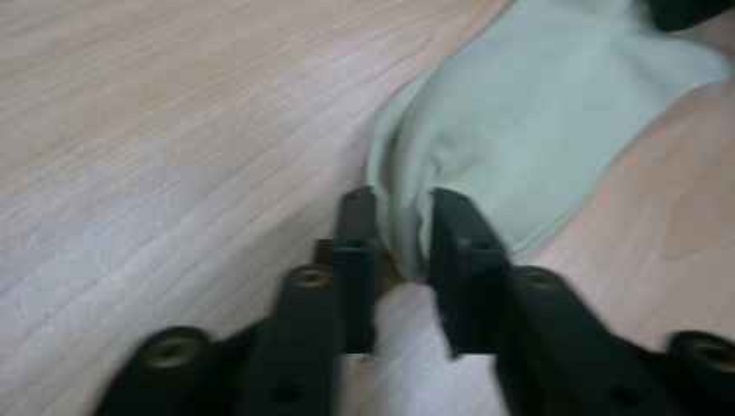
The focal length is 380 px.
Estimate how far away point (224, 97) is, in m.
0.131
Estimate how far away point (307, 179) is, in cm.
12.7
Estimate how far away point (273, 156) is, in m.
0.127
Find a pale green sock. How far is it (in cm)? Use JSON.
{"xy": [507, 129], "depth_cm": 13.4}
